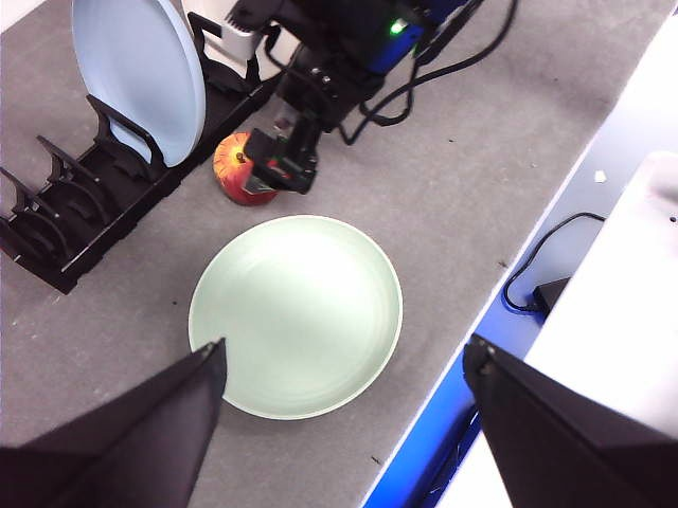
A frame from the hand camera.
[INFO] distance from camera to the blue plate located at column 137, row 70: 20.2 in.
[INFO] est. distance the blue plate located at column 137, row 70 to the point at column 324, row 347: 13.9 in.
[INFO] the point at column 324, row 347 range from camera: 17.7 in.
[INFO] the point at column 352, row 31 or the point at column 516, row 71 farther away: The point at column 516, row 71.
